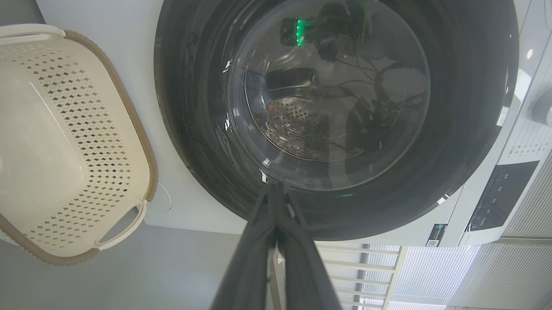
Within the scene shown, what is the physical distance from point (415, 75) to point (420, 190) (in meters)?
0.169

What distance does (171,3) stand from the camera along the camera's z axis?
0.870 ft

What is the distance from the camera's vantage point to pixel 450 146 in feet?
0.974

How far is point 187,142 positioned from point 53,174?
0.254m

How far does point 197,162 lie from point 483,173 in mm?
450

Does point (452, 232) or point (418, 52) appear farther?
point (452, 232)

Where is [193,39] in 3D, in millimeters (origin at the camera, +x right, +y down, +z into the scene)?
(-105, -147, 285)

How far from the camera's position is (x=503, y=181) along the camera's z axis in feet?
1.077

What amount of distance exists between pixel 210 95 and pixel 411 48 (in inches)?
11.04

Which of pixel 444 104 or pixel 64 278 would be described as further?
pixel 64 278

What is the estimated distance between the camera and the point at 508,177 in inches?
12.78

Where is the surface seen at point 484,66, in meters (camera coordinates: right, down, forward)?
(0.240, -0.102, 0.243)

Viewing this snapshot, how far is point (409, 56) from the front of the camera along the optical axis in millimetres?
290

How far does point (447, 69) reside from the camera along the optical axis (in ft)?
0.882

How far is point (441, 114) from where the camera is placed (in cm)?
29.3

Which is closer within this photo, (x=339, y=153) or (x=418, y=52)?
(x=418, y=52)

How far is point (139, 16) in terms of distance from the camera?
0.310 meters

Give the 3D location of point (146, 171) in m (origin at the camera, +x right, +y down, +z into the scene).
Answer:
(-0.242, 0.031, 0.429)

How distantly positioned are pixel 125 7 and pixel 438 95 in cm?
44.5

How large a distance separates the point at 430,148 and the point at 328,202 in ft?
0.565

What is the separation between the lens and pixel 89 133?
0.407 m
